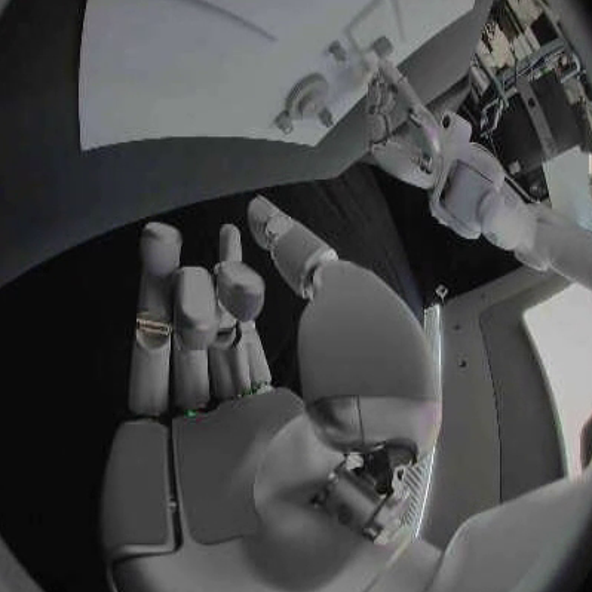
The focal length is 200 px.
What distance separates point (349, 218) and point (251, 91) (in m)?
1.275

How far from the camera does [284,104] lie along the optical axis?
200 mm

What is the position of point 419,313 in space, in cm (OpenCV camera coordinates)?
(134.8, 17.4, 197.7)

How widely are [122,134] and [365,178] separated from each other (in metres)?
1.929

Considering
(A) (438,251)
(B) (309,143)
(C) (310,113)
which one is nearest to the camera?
(C) (310,113)

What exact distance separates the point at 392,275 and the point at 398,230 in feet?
1.973

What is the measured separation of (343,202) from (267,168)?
1100 millimetres

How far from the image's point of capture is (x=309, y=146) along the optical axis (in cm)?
35.5

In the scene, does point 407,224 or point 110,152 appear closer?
point 110,152

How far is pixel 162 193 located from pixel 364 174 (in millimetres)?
1862

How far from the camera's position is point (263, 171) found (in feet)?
1.129

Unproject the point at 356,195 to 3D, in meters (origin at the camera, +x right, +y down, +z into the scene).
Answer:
(0.498, -0.633, 1.480)

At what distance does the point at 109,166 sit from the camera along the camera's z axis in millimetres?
118

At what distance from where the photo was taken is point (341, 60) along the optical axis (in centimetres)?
15.0

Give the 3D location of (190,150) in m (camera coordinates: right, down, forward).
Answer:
(-0.120, -0.135, 0.185)

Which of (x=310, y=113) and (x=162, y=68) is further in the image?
(x=310, y=113)

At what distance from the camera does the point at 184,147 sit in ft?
0.571

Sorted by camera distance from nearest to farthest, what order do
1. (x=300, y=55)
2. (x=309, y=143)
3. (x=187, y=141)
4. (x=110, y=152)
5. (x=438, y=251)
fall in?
(x=110, y=152) < (x=300, y=55) < (x=187, y=141) < (x=309, y=143) < (x=438, y=251)

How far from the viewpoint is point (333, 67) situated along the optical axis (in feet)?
0.576

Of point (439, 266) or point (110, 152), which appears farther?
point (439, 266)

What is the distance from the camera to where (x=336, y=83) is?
0.208m

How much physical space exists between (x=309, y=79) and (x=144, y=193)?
229 mm

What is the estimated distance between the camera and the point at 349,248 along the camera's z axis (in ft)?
4.152
